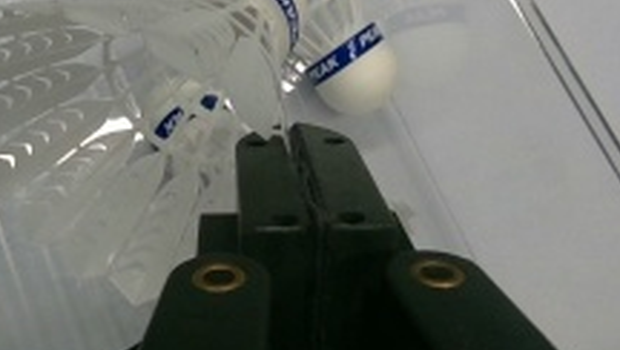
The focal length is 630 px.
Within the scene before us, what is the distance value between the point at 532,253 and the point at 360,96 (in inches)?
3.14

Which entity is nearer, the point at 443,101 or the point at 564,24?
the point at 443,101

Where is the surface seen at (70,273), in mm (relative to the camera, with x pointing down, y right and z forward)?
(30, -72, 179)

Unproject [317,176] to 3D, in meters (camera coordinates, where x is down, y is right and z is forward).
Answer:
(0.000, 0.001, 0.102)

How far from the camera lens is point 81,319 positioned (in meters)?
0.175

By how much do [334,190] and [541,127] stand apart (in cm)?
15.4

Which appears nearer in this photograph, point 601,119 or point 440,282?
point 440,282

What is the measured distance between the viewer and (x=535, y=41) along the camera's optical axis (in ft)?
0.790

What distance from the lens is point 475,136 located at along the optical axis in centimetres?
22.3

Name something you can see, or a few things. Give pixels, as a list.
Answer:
- shuttlecocks (213, 47)

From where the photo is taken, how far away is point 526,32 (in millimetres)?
241

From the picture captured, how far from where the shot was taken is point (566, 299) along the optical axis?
21.0 centimetres

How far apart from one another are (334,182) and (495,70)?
15.1 centimetres

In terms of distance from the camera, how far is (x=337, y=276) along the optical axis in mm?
85

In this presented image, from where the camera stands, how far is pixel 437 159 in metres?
0.216

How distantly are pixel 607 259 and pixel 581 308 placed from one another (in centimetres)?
2.0

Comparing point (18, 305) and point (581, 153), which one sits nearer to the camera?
point (18, 305)

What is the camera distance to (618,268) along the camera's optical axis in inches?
8.58
